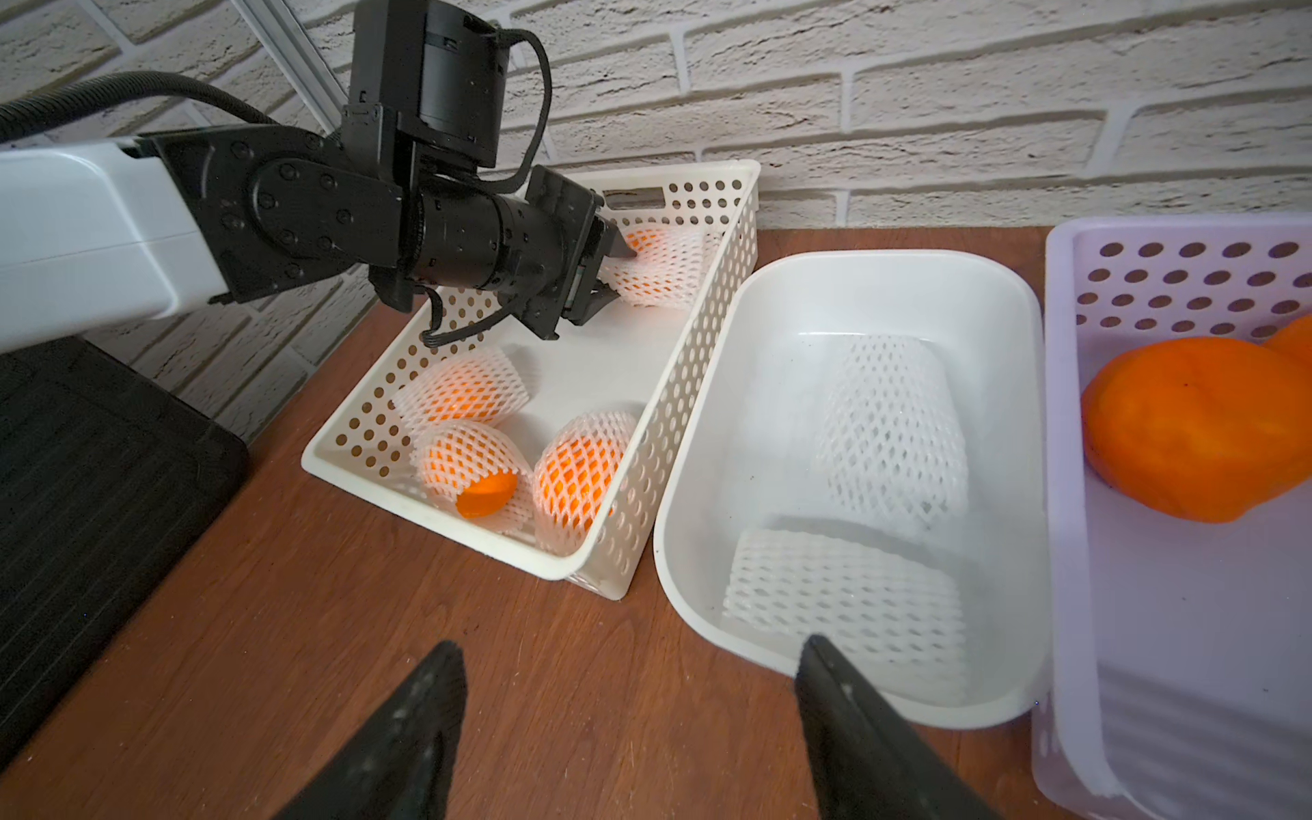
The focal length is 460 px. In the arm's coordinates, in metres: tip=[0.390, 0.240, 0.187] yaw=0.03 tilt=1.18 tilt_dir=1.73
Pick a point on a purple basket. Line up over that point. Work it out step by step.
Purple basket: pixel (1172, 727)
Going straight down, the gripper lands at: (747, 753)
Gap right in the image ≈ 0.169 m
Gap up in the image ≈ 0.005 m
Image right, in the arm's axes = (cos(yaw), sin(yaw)) = (cos(0.03), sin(0.03)) = (1.000, 0.030)
Image up, in the arm's axes = (-sin(yaw), cos(yaw)) = (-0.030, 1.000)
Move = gap right × image right + gap up × image up = 0.169 × (1.000, 0.030) + 0.005 × (-0.030, 1.000) = (0.169, 0.010) m
Target = tip + move = (0.390, 0.240) + (0.169, 0.010) = (0.559, 0.250) m
Length of the move = √(0.169² + 0.010²) = 0.169 m
Lined up to begin with (within 0.02 m)? 0.169 ≥ 0.02, so no
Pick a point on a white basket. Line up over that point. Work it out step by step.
White basket: pixel (626, 363)
Going straight down, the gripper lands at: (747, 753)
Gap right in the image ≈ -0.064 m
Gap up in the image ≈ 0.258 m
Image right, in the arm's axes = (cos(yaw), sin(yaw)) = (cos(0.03), sin(0.03)) = (1.000, 0.030)
Image up, in the arm's axes = (-sin(yaw), cos(yaw)) = (-0.030, 1.000)
Move = gap right × image right + gap up × image up = -0.064 × (1.000, 0.030) + 0.258 × (-0.030, 1.000) = (-0.072, 0.256) m
Target = tip + move = (0.390, 0.240) + (-0.072, 0.256) = (0.318, 0.496) m
Length of the move = √((-0.072)² + 0.256²) = 0.266 m
Lined up to begin with (within 0.02 m)? 0.266 ≥ 0.02, so no
